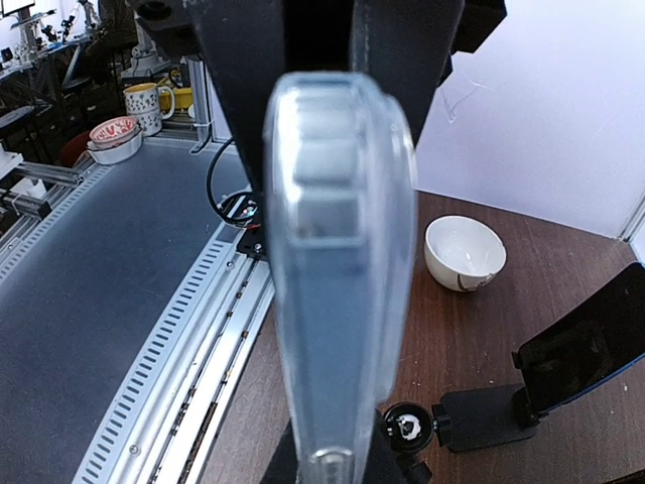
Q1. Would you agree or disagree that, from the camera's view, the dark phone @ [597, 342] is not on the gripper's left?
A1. agree

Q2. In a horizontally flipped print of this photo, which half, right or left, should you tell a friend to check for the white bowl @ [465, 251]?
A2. left

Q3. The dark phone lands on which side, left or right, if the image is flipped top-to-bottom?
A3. right

